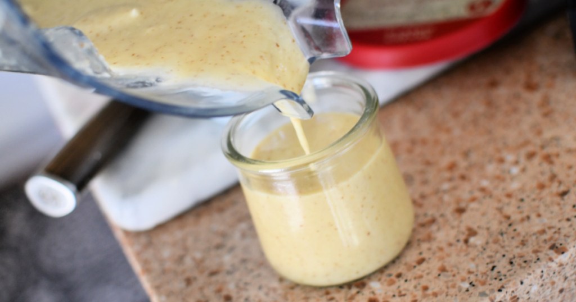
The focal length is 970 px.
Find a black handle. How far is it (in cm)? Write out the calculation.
Pixel: (84, 158)
Edge pixels: (36, 206), (134, 108)
Size in pixels = √((134 − 36)² + (206 − 108)²) = 139 px
Real size ≈ 7.5 cm
Distance = focal length × real size ÷ size in pixels = 970 × 7.5 ÷ 139 = 52.3 cm
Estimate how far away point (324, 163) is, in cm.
40.6
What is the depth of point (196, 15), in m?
0.391
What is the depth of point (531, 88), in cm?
52.9
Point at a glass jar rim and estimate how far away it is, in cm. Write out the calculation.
Pixel: (315, 155)
Edge pixels: (232, 163), (377, 96)
Size in pixels = √((377 − 232)² + (163 − 96)²) = 160 px
Real size ≈ 6.9 cm
Distance = focal length × real size ÷ size in pixels = 970 × 6.9 ÷ 160 = 41.8 cm
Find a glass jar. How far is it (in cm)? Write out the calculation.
Pixel: (322, 184)
Edge pixels: (310, 74), (350, 279)
Size in pixels = √((350 − 310)² + (279 − 74)²) = 209 px
Real size ≈ 9.2 cm
Distance = focal length × real size ÷ size in pixels = 970 × 9.2 ÷ 209 = 42.7 cm
